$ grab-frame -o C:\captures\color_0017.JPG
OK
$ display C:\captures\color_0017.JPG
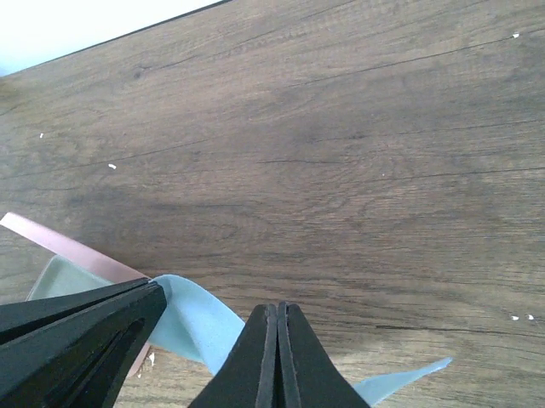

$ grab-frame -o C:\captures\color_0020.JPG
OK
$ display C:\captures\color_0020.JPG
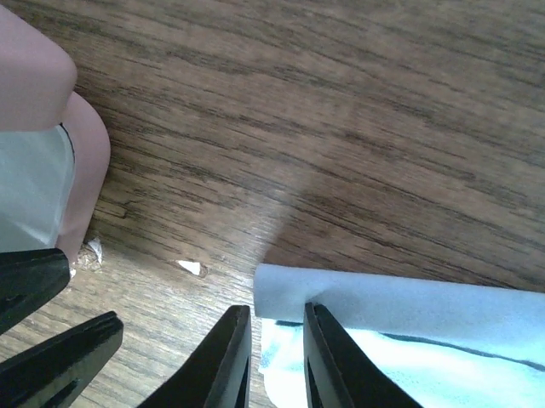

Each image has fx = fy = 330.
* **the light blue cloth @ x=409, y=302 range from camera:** 8.8 centimeters
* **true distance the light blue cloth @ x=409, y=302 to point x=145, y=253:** 8.4 centimeters
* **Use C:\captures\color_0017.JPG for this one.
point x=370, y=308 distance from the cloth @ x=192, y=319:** 13.8 centimeters
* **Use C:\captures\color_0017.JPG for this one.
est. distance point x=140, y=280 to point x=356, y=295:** 15.5 centimeters
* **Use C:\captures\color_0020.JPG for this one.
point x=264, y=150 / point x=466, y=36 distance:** 5.2 centimeters
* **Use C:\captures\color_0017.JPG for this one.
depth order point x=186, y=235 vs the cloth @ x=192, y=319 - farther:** point x=186, y=235
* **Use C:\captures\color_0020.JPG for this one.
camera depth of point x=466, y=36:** 6.9 centimeters
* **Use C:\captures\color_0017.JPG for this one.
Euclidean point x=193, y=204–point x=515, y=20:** 32.7 centimeters
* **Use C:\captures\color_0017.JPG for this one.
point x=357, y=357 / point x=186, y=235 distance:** 18.4 centimeters
